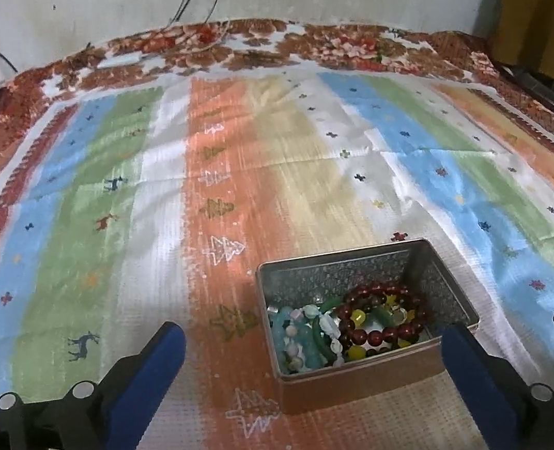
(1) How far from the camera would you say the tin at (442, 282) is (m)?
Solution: 0.22 metres.
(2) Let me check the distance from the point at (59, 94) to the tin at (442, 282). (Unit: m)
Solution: 0.98 metres.
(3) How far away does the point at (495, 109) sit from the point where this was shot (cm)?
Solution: 72 centimetres.
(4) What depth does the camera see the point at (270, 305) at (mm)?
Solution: 248 millimetres.
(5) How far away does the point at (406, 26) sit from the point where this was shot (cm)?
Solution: 104 centimetres.
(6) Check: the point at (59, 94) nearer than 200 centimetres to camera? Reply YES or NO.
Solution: YES.
